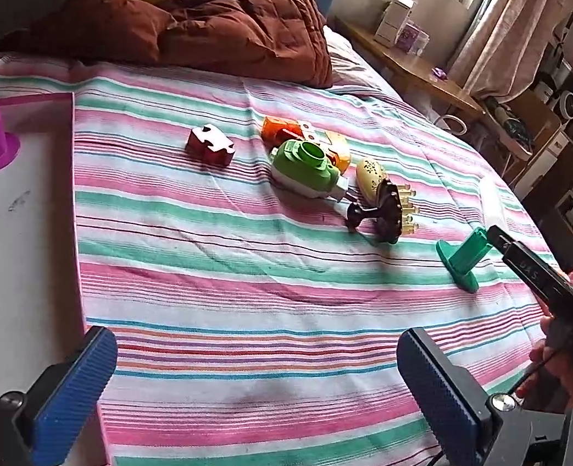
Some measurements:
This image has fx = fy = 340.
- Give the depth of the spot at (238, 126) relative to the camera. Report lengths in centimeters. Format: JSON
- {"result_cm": 36.5}
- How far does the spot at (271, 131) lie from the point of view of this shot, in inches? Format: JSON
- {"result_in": 14.5}
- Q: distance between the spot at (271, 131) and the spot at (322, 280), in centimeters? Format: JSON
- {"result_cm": 18.8}
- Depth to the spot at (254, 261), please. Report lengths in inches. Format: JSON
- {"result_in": 9.8}
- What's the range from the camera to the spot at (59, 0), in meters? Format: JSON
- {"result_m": 0.591}
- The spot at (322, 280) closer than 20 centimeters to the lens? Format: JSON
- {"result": false}
